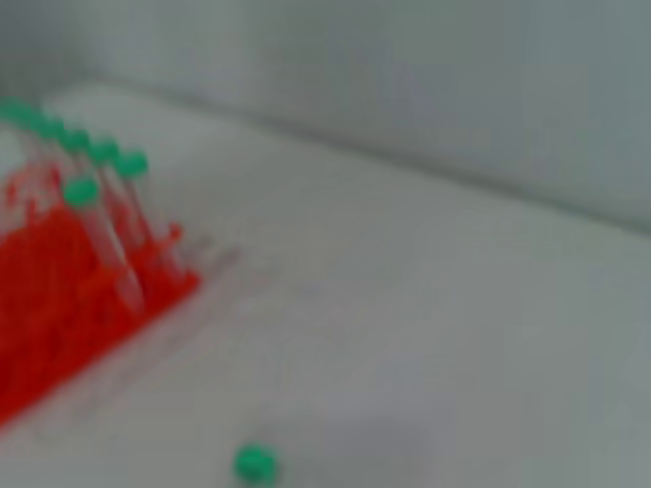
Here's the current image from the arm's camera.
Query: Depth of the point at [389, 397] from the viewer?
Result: 36.7 centimeters
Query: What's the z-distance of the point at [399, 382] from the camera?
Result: 37.4 centimeters
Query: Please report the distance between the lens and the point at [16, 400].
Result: 39.4 centimeters
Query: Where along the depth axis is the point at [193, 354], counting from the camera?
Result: 41.9 centimeters
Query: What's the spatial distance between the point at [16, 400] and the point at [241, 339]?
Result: 14.2 centimeters
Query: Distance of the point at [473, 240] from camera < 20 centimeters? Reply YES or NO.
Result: NO
